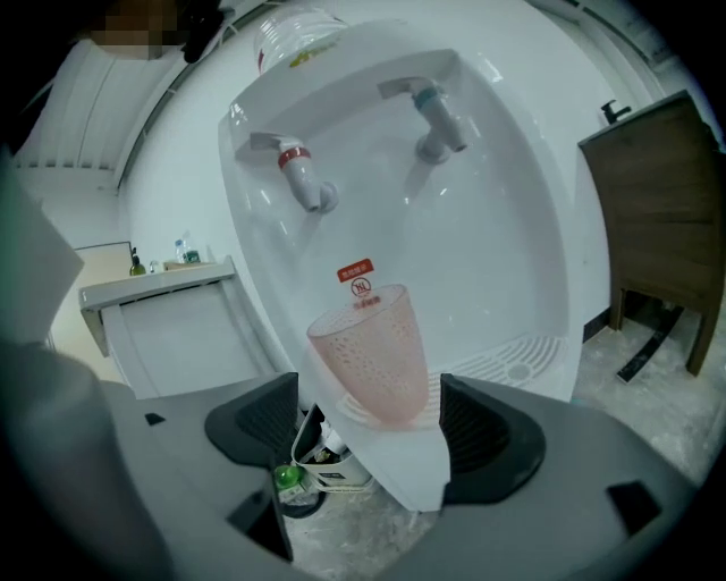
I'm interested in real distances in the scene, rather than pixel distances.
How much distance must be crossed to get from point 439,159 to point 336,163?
0.093m

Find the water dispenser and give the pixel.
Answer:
(478, 226)

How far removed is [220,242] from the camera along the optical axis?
509 mm

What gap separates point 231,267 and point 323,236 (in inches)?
23.09

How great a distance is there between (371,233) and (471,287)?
10.2 cm

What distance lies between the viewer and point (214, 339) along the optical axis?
1.439ft

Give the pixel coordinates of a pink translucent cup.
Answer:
(371, 352)

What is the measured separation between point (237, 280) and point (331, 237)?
0.566 meters

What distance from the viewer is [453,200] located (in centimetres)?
12.8

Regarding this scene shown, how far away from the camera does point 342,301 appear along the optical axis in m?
0.161

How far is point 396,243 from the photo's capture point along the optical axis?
14.5 cm

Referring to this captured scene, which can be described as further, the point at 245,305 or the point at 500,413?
the point at 245,305

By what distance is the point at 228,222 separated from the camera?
1.577 ft

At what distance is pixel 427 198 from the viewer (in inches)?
5.20

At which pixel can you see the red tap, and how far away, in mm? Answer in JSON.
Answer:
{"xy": [301, 173], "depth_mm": 98}

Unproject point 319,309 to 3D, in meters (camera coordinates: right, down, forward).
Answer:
(-0.043, 0.020, 0.162)

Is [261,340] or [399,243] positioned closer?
[399,243]

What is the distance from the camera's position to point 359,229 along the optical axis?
0.485 ft

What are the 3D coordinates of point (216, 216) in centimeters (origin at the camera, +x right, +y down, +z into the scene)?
(-54.0, -26.5, 48.3)

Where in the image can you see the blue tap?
(437, 117)

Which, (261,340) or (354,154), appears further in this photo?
(261,340)
